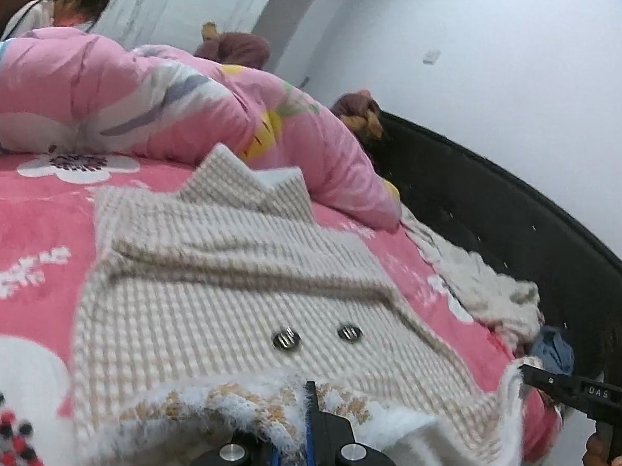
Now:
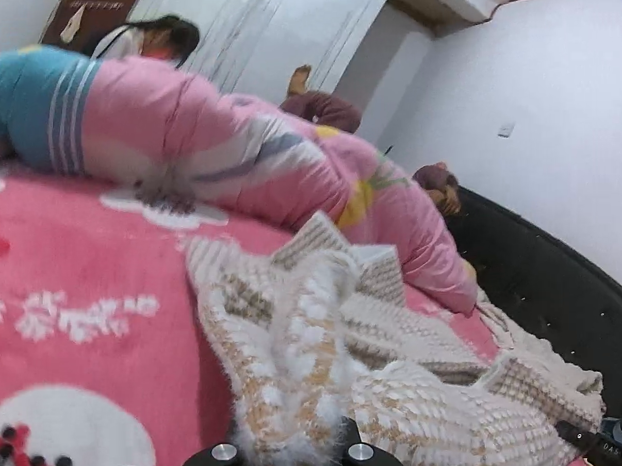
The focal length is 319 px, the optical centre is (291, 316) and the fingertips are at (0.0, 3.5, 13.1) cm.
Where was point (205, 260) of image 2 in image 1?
[114, 207]
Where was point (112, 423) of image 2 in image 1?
[33, 358]
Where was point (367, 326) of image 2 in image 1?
[273, 246]
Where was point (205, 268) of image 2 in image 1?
[114, 214]
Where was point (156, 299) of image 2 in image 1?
[68, 248]
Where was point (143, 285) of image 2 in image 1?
[56, 238]
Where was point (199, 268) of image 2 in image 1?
[109, 215]
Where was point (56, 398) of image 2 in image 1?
out of view
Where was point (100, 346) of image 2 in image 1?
[22, 297]
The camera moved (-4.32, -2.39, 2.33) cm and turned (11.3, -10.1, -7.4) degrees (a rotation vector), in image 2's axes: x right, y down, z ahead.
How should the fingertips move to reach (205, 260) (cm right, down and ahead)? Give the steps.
Same point in image 1: (114, 207)
Lens distortion: too large to triangulate
Depth by eye: about 34.8 cm
Right of the camera: about -9.8 cm
Down from the camera: about -6.4 cm
From the fingertips = (right, down, depth) - fingertips = (-9.8, -6.4, 34.8) - (0.0, 3.5, 13.1) = (-9.8, -9.9, 21.7) cm
Would the fingertips close on that exact spot? no
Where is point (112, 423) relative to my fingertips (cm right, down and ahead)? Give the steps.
Same point in image 1: (33, 358)
Lens distortion: too large to triangulate
Depth by eye: about 17.3 cm
Right of the camera: about -11.5 cm
Down from the camera: about 6.9 cm
From the fingertips = (right, down, depth) - fingertips = (-11.5, 6.9, 17.3) - (0.0, 3.5, 13.1) = (-11.5, 3.4, 4.2) cm
Would the fingertips close on that exact spot? no
